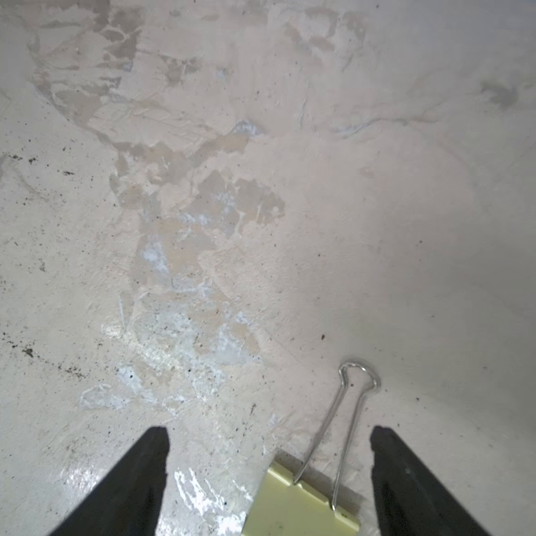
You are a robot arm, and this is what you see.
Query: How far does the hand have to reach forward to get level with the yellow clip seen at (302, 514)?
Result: 0.031 metres.
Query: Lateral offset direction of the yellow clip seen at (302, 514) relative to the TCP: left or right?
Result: Right.
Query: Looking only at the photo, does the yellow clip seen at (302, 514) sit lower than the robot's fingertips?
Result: Yes.
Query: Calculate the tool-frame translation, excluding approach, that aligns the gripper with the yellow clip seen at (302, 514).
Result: Right: 0.016 metres and down: 0.092 metres.
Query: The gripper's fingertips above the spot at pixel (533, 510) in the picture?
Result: Yes.
